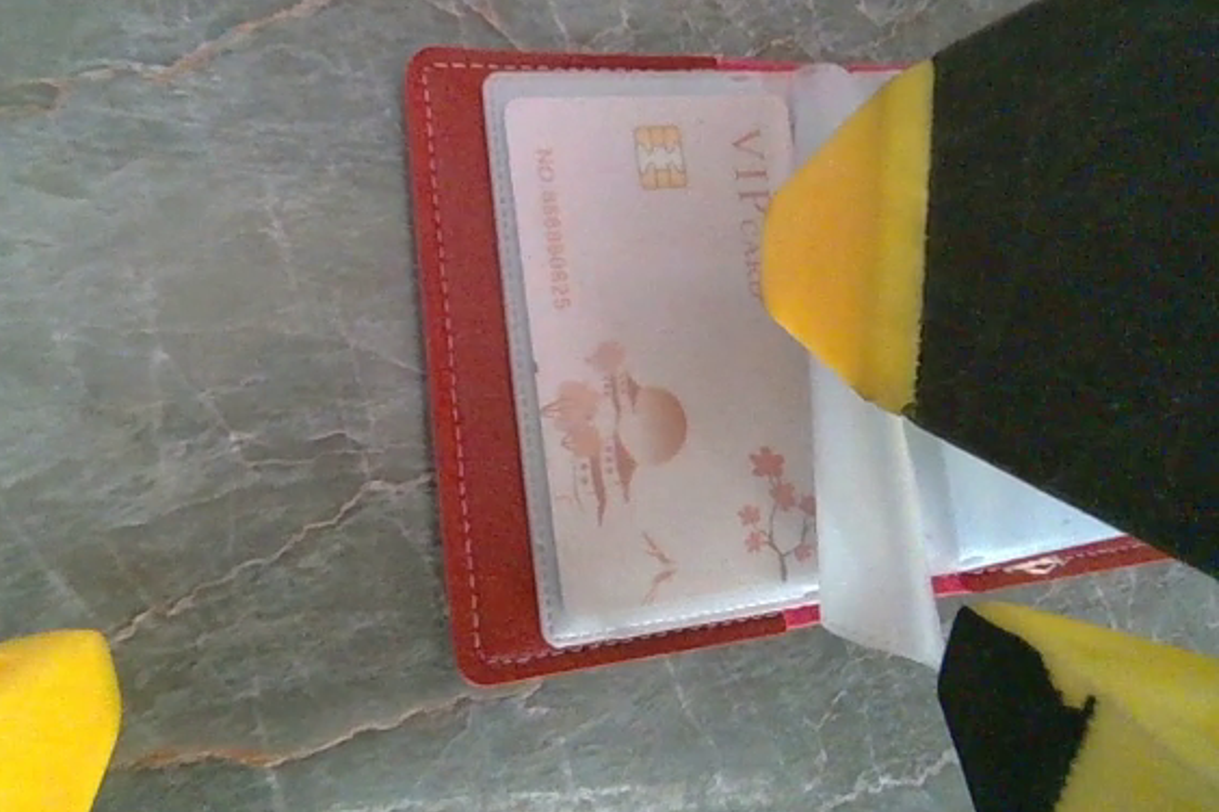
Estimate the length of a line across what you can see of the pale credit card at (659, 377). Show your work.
True size ~ 9.5 cm
Edges: (635, 74), (679, 624)
Size in pixels = sqrt((679 - 635)**2 + (624 - 74)**2) = 552 px
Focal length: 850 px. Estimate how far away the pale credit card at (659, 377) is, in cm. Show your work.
Depth = focal length * true size / size in pixels = 850 * 9.5 / 552 = 14.6 cm
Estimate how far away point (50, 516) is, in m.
0.125
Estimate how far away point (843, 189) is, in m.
0.092
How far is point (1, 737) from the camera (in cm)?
7.5
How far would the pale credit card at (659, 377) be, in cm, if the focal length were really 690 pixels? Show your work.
Depth = focal length * true size / size in pixels = 690 * 9.5 / 552 = 11.9 cm
